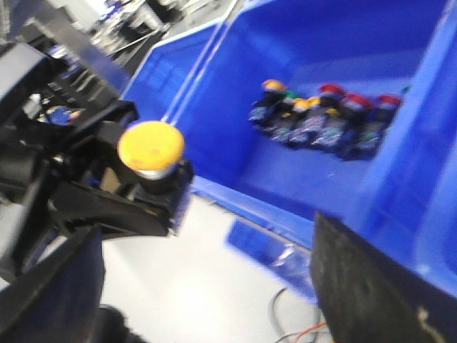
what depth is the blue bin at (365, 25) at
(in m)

around 0.547 m

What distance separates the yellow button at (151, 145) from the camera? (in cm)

around 22.6 cm

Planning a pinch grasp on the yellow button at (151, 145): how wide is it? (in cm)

around 3.8 cm

